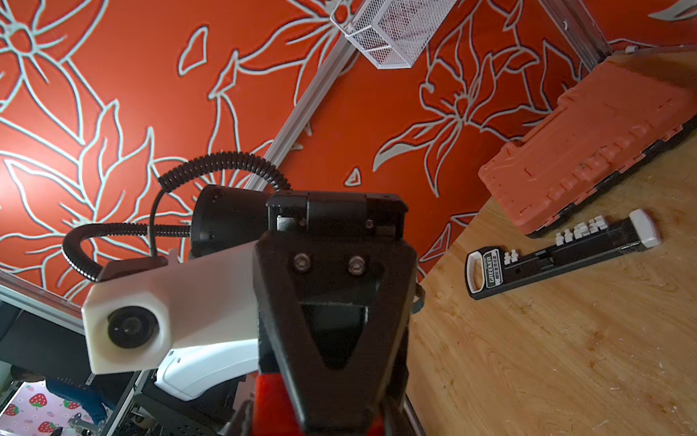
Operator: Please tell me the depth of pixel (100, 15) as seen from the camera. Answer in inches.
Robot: 19.4
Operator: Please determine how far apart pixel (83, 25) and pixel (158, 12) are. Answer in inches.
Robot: 4.5
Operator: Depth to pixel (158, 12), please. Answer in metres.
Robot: 0.516
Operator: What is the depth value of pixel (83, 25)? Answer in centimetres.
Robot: 49.1
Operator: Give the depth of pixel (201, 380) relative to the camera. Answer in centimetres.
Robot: 39.9
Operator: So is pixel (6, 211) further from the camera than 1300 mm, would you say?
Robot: no
